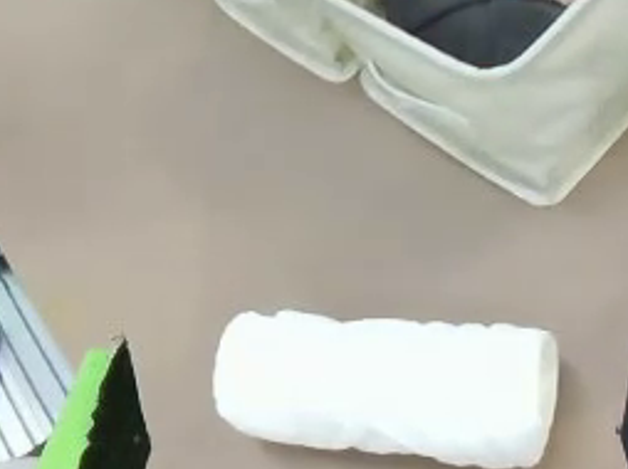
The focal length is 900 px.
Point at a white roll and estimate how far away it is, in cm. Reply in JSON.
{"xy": [458, 396], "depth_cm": 47.4}
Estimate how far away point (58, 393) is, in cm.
85.3
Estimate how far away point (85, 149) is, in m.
0.830
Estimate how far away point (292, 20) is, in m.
0.734
